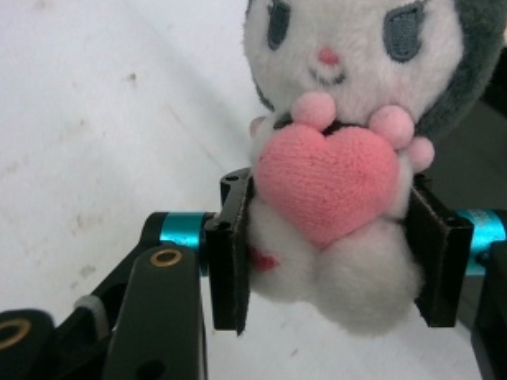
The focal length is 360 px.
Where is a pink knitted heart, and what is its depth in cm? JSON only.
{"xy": [325, 176], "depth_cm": 7.4}
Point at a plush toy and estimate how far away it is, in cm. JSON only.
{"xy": [372, 55], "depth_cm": 7.4}
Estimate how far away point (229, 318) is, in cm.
7.7
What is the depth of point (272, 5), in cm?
7.7
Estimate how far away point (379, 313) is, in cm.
7.8
